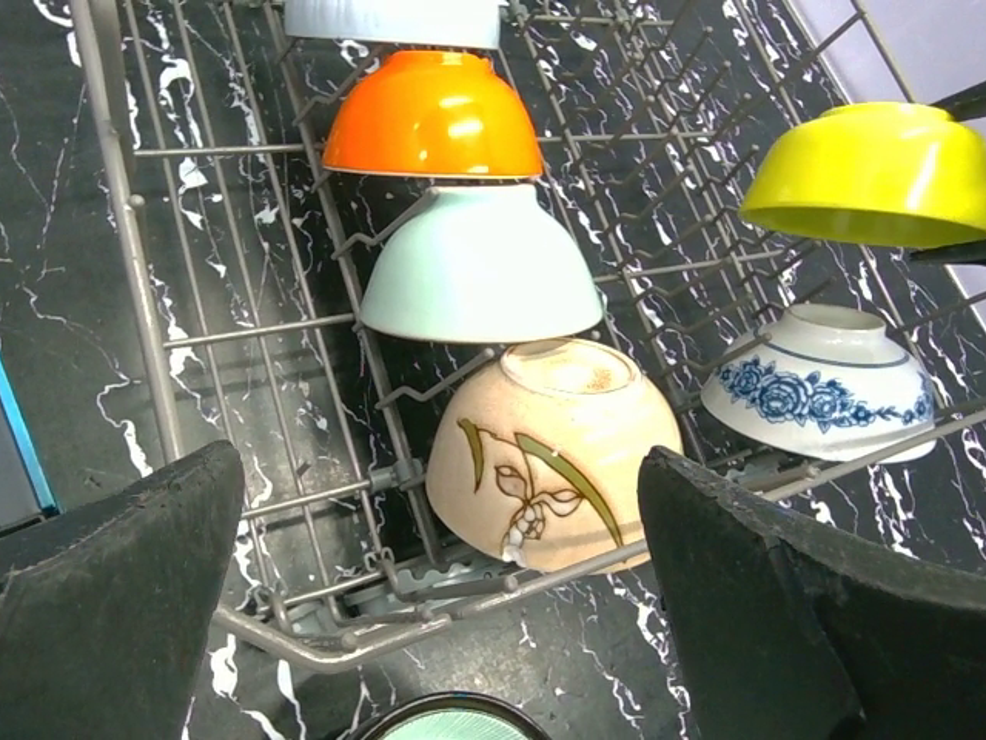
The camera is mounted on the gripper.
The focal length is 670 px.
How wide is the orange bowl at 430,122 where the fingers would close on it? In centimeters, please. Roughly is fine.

9cm

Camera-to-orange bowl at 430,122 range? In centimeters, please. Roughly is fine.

31cm

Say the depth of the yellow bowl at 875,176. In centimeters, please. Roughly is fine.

28cm

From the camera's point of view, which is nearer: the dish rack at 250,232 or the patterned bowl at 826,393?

the patterned bowl

